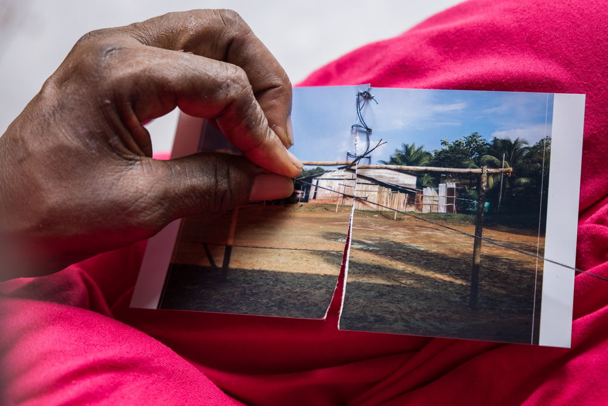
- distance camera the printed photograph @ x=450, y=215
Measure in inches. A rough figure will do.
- 7 in.
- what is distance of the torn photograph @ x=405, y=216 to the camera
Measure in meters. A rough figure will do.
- 0.19 m.
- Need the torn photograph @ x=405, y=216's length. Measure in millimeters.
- 165 mm.
